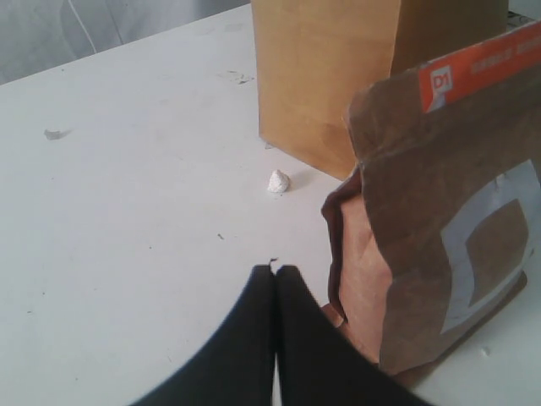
[request] What is the distance between the camera and point [75, 388] (m)?
[reply] 0.25 m
[request] How far off is point [357, 230] from point [208, 43] (m)?
[reply] 0.53 m
[request] What's the length of the vector from point [75, 388] to point [445, 387] (m)?
[reply] 0.21 m
